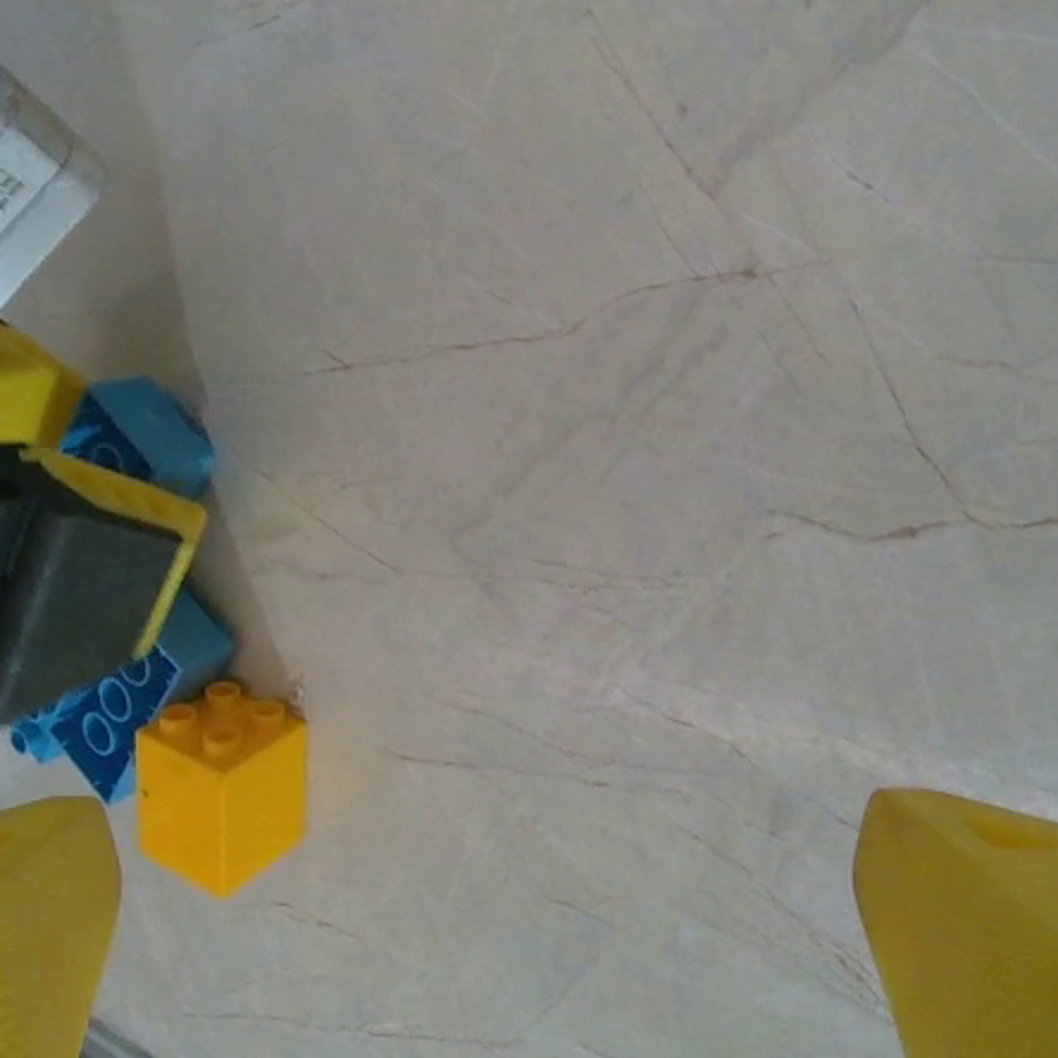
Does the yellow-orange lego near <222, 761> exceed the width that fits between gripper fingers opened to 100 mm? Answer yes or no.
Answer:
No.
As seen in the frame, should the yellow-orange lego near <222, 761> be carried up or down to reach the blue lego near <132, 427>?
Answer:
Up.
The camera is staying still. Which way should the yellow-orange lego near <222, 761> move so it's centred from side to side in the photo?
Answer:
Right.
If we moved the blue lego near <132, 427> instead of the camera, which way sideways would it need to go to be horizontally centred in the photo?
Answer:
Right.
